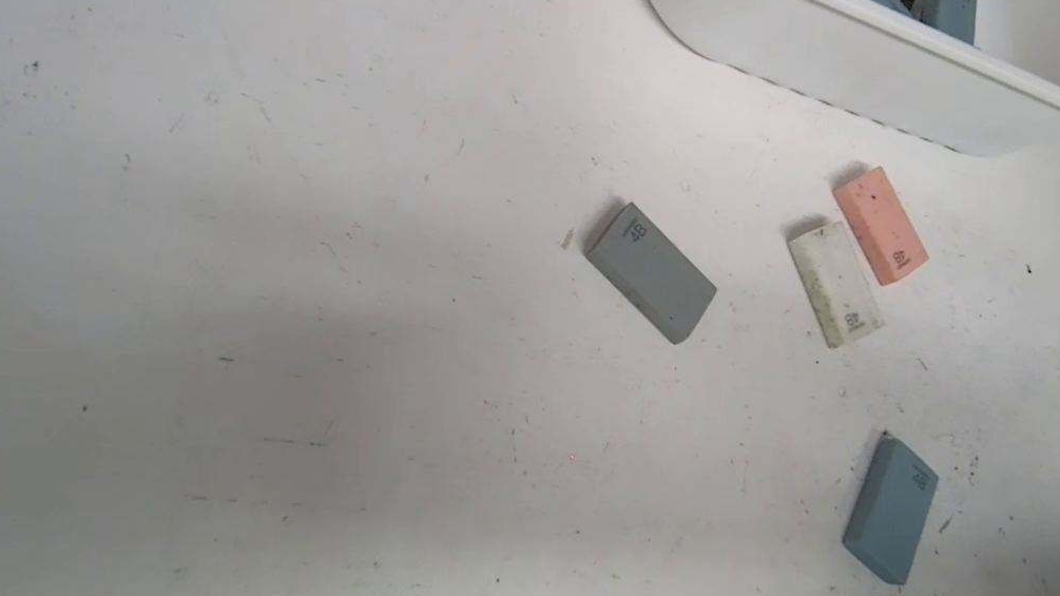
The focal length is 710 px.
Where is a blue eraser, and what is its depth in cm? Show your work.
Location: (890, 513)
Endpoints: (871, 570), (911, 450)
Apparent size = √((911 − 871)² + (570 − 450)²) = 126 px
Real size ≈ 4.6 cm
Distance from the camera = focal length × real size ÷ apparent size = 710 × 4.6 ÷ 126 = 25.9 cm
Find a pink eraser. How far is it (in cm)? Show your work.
Location: (869, 202)
Endpoints: (857, 178), (906, 275)
Apparent size = √((906 − 857)² + (275 − 178)²) = 109 px
Real size ≈ 4.4 cm
Distance from the camera = focal length × real size ÷ apparent size = 710 × 4.4 ÷ 109 = 28.7 cm
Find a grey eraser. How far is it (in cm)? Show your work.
Location: (636, 258)
Endpoints: (607, 227), (698, 320)
Apparent size = √((698 − 607)² + (320 − 227)²) = 130 px
Real size ≈ 4.5 cm
Distance from the camera = focal length × real size ÷ apparent size = 710 × 4.5 ÷ 130 = 24.6 cm
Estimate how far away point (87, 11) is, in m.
0.204
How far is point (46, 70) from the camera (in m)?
0.196
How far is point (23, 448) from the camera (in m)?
0.173
